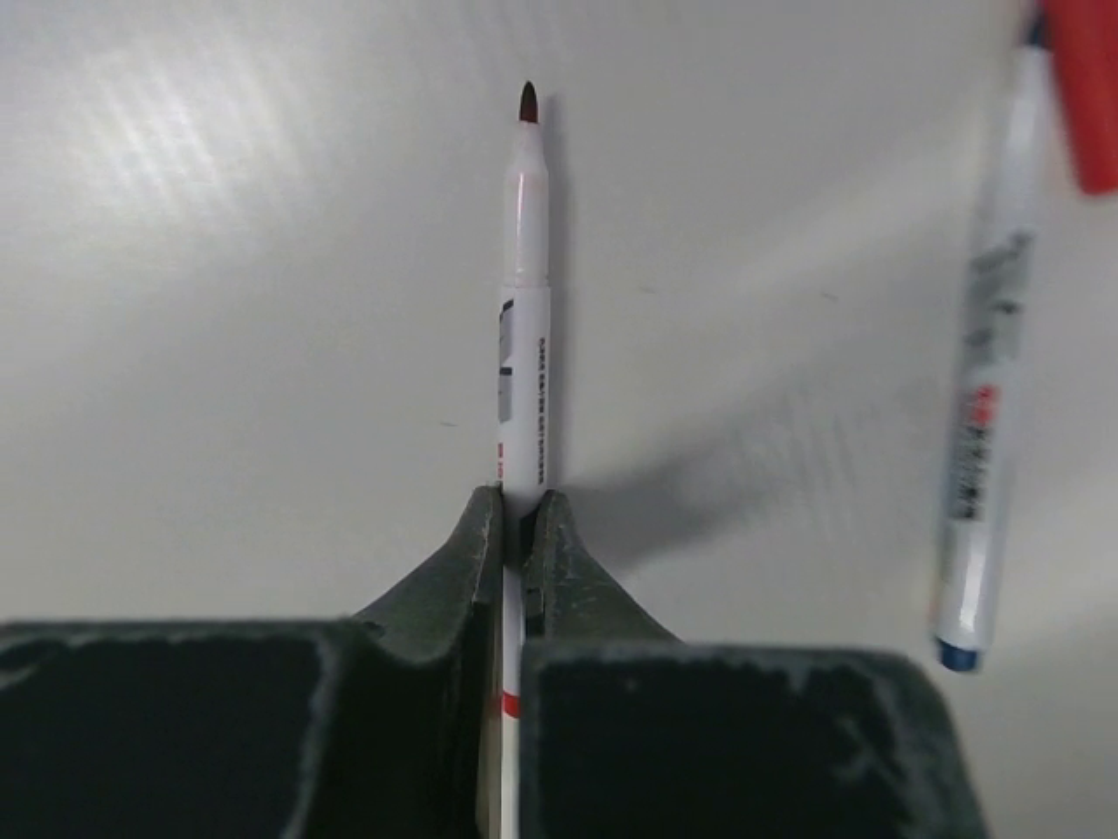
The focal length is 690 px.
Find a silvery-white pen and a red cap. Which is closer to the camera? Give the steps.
Silvery-white pen: pixel (984, 427), depth: about 14.3 cm
Red cap: pixel (1089, 79), depth: about 11.9 cm
Comparison: 11.9 < 14.3
Closer to the camera: red cap
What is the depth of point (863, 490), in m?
0.148
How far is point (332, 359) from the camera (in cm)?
14.2
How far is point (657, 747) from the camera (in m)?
0.031
